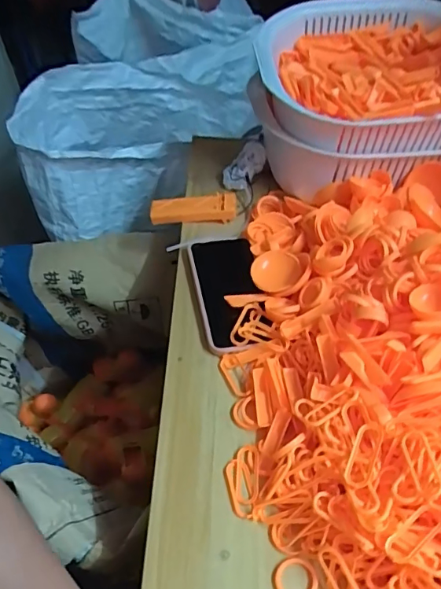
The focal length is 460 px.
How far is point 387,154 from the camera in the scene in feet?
1.87

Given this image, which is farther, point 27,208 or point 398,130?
point 27,208

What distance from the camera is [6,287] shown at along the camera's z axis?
0.70m

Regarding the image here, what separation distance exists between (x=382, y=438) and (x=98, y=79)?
786 mm

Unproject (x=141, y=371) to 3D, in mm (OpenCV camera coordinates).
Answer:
(-154, 158, 902)

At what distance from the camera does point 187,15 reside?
1.09 meters

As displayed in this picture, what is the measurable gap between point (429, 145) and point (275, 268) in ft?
0.77

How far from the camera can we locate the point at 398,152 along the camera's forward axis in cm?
57.0

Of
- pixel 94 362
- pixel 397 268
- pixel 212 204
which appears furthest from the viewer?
pixel 94 362

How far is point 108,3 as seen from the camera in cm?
112.2

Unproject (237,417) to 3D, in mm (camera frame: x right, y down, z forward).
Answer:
(18, 121, 431)

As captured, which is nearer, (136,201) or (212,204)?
(212,204)

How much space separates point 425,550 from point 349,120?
432mm

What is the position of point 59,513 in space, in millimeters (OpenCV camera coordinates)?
(-162, 221, 434)

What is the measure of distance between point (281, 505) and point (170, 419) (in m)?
0.14

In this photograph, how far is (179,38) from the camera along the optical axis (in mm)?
1105

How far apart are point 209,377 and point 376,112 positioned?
33.7 cm

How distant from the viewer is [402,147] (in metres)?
0.56

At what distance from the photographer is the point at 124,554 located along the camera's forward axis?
0.42 m

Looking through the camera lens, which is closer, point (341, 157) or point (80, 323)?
point (341, 157)

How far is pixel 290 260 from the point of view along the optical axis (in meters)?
0.53

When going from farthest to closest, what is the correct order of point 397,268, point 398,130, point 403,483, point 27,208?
point 27,208
point 398,130
point 397,268
point 403,483

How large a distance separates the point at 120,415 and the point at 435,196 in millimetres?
663
